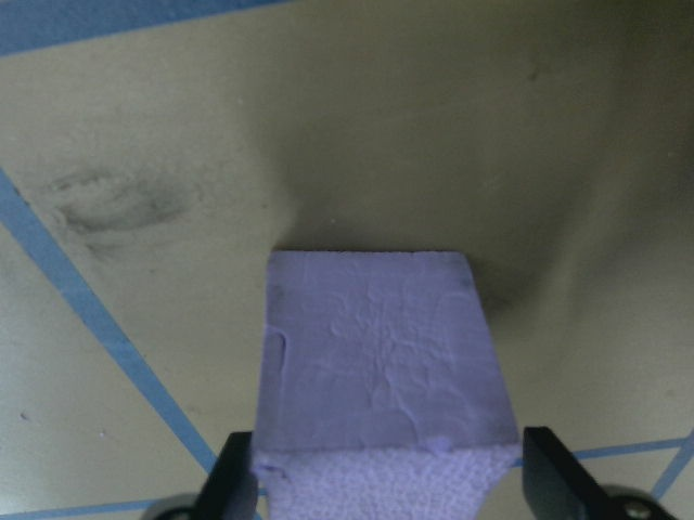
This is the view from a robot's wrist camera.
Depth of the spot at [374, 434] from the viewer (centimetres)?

10.5

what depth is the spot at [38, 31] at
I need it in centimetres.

10.3

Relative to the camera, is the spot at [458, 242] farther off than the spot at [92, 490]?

Nope.

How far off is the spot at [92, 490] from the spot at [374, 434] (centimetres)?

22.2

